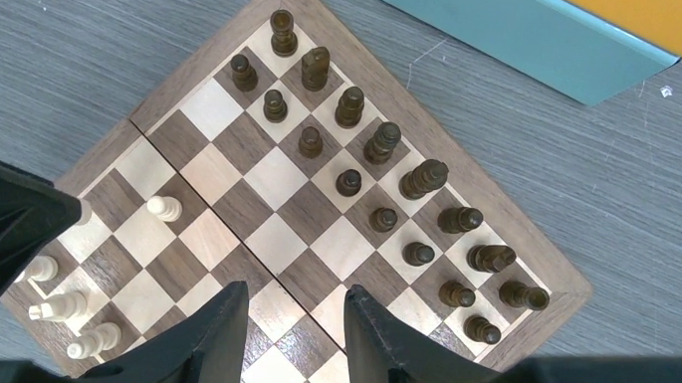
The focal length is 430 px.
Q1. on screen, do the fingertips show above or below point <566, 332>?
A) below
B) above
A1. B

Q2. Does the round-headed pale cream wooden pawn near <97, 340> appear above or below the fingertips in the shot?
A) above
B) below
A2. B

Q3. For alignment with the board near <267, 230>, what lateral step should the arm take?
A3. 0.018 meters left

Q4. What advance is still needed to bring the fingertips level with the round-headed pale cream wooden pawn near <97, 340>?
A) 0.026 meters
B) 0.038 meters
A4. B

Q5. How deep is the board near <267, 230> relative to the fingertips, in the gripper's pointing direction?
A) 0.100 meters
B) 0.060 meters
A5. A

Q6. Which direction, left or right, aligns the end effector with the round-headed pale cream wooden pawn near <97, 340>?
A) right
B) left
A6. B

